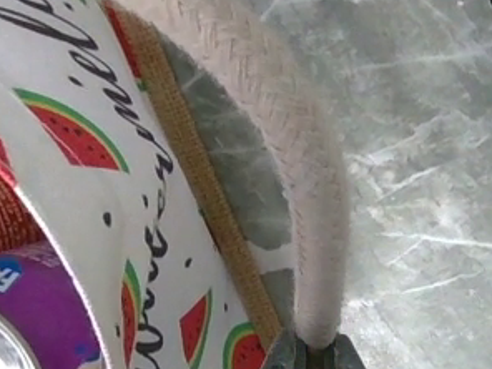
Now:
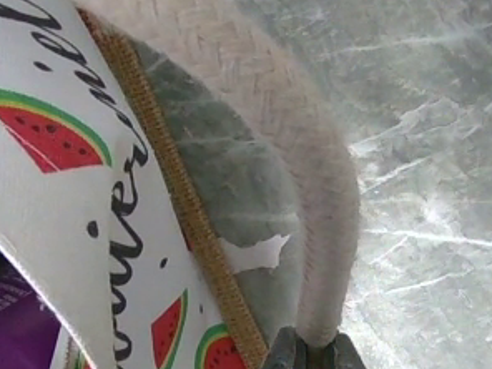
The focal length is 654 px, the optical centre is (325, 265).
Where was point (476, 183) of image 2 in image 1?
[485, 190]
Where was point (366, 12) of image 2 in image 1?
[383, 33]
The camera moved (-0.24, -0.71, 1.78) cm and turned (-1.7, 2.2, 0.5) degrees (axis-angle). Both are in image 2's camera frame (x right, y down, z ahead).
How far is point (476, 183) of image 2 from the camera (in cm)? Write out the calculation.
Match in image 1: (485, 190)
Lens distortion: small
Corrected for the turn = (485, 190) rotated by (1.7, -2.2, -0.5) degrees = (458, 170)
Parallax in x = 458 − 476 = -18 px
Pixels from centre = 458 − 325 = 133 px
Depth = (focal length × move right − pixels from centre × move ahead) ÷ parallax = (654 × (-0.24) − 133 × 1.78) ÷ (-18) = (-156.96 − 236.74) ÷ (-18) = -393.7 ÷ (-18) = 21.9 cm
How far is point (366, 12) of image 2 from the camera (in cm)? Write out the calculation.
Match in image 1: (383, 33)
Lens distortion: small
Corrected for the turn = (383, 33) rotated by (1.7, -2.2, -0.5) degrees = (356, 11)
Parallax in x = 356 − 366 = -10 px
Pixels from centre = 356 − 325 = 31 px
Depth = (focal length × move right − pixels from centre × move ahead) ÷ parallax = (654 × (-0.24) − 31 × 1.78) ÷ (-10) = (-156.96 − 55.18) ÷ (-10) = -212.14 ÷ (-10) = 21.2 cm
